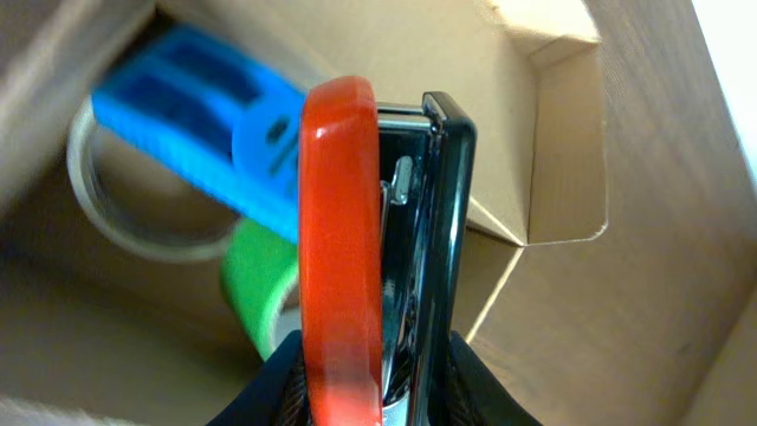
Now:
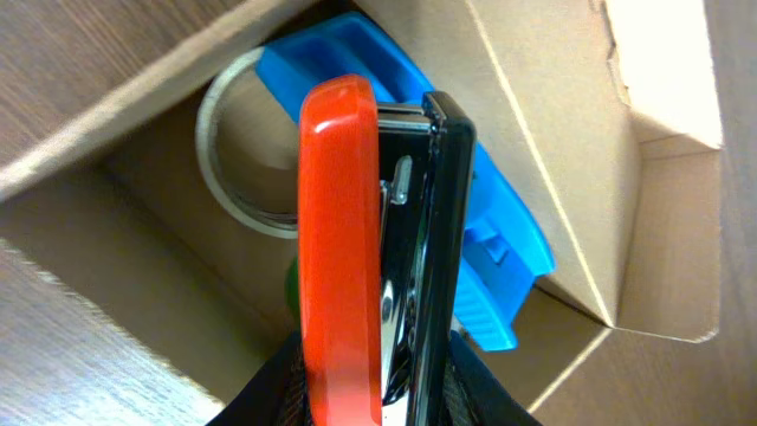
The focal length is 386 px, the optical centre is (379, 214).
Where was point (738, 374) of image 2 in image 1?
[704, 234]
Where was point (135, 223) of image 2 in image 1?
[49, 288]
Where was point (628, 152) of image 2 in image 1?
[513, 71]
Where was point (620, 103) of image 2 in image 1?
[491, 26]
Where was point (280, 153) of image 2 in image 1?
[175, 177]
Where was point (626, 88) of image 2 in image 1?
[494, 8]
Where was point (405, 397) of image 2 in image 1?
moved
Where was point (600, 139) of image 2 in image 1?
[468, 72]
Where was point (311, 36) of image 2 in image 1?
[138, 67]
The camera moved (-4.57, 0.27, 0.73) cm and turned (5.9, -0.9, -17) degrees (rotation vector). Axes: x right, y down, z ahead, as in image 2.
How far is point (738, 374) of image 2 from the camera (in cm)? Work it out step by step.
Same point in image 1: (704, 234)
Lens distortion: small
Without the rotation = (704, 234) rotated by (-5.9, 0.9, 17) degrees = (696, 373)
Disparity in x = 696 - 738 = -42 px
Pixels from centre = 696 - 379 = 317 px
Depth = (focal length * move right - pixels from centre * move ahead) / disparity = (386 * (-4.57) - 317 * 0.73) / (-42) = (-1764.02 - 231.41) / (-42) = -1995.43 / (-42) = 47.5 cm
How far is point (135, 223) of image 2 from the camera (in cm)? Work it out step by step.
Same point in image 1: (49, 288)
Lens distortion: small
Without the rotation = (49, 288) rotated by (-5.9, 0.9, 17) degrees = (43, 228)
Disparity in x = 43 - 135 = -92 px
Pixels from centre = 43 - 379 = -336 px
Depth = (focal length * move right - pixels from centre * move ahead) / disparity = (386 * (-4.57) - (-336) * 0.73) / (-92) = (-1764.02 - (-245.28)) / (-92) = -1518.74 / (-92) = 16.5 cm
